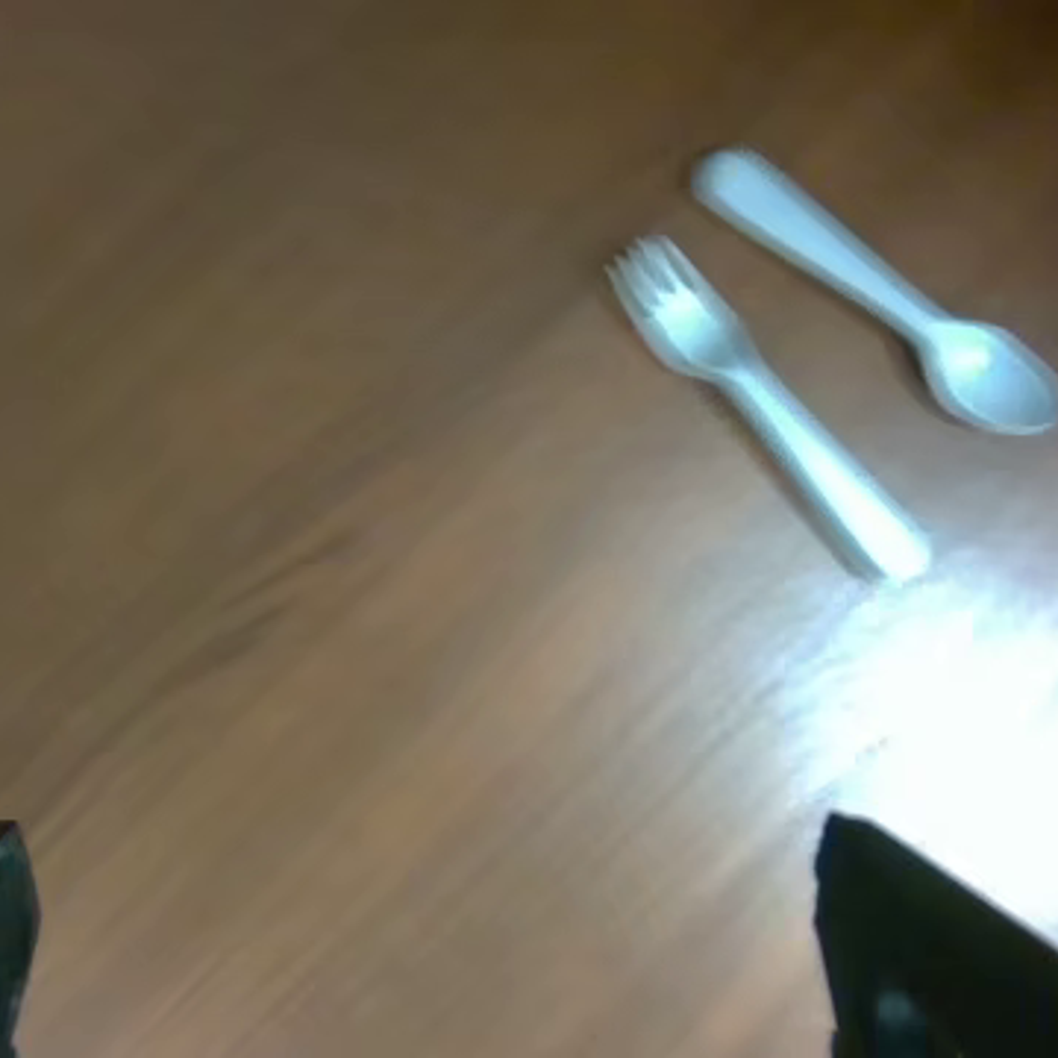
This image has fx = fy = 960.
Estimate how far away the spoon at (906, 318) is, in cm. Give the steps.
Physical size ≈ 16.6 cm
Edge pixels: (700, 164), (1051, 427)
Apparent size = √((1051 − 700)² + (427 − 164)²) = 439 px
Depth = focal length × physical size ÷ apparent size = 960 × 16.6 ÷ 439 = 36.3 cm
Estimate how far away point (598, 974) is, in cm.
35.0
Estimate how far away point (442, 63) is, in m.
0.343
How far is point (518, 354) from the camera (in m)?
0.346
